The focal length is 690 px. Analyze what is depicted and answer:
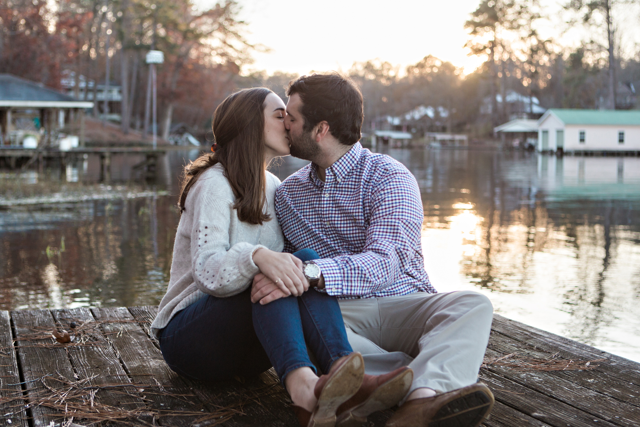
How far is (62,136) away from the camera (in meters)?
28.8

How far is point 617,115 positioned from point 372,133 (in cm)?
3147

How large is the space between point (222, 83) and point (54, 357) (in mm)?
52492

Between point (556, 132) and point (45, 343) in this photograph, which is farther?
point (556, 132)

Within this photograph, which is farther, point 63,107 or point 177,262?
point 63,107

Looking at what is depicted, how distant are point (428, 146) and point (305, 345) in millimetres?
62878

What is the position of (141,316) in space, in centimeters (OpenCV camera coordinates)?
(-97, 56, 379)

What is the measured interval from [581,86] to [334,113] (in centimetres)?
6123

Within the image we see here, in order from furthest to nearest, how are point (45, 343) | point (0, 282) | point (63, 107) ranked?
point (63, 107), point (0, 282), point (45, 343)

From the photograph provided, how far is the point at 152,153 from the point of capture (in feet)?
73.8

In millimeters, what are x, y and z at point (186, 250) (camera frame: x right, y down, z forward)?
(-505, 140, 2638)

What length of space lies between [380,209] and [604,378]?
1.16m

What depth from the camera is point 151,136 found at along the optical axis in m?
49.2

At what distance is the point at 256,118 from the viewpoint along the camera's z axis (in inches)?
105

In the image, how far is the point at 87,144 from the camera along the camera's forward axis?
37.5 metres

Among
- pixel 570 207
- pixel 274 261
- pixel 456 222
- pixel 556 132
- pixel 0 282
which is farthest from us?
pixel 556 132

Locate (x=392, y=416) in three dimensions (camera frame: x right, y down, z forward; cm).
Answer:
(22, 60, 205)

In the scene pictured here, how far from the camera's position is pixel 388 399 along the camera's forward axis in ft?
6.73

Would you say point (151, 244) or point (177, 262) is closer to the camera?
point (177, 262)

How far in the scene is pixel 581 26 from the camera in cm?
5430

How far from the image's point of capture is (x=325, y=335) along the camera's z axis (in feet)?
7.27

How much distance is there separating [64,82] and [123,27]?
1526 centimetres

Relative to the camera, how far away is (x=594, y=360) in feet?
9.87
